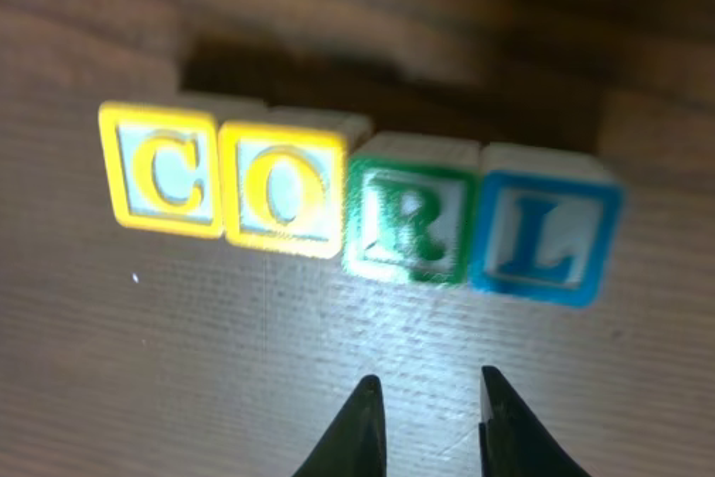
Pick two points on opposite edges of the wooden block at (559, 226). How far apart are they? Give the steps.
Physical size ≈ 2.9 cm
Endpoints: (478, 215), (611, 234)
Size in the image = sqrt((611 - 478)^2 + (234 - 215)^2) = 134 px
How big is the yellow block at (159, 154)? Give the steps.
Physical size ≈ 3.0 cm
Endpoints: (156, 107), (165, 231)
Size in the image = sqrt((165 - 156)^2 + (231 - 107)^2) = 124 px
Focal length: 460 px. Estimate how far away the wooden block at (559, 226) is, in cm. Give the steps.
Distance = focal length * physical size / size in the image = 460 * 2.9 / 134 = 10.0 cm
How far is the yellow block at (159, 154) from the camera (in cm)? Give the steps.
Distance = focal length * physical size / size in the image = 460 * 3.0 / 124 = 11.1 cm
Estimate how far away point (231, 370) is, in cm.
16.9
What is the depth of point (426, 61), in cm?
12.1
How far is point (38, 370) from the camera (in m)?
0.18
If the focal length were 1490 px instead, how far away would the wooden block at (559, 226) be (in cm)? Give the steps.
Distance = focal length * physical size / size in the image = 1490 * 2.9 / 134 = 32.2 cm
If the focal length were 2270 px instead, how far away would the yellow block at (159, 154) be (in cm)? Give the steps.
Distance = focal length * physical size / size in the image = 2270 * 3.0 / 124 = 54.9 cm
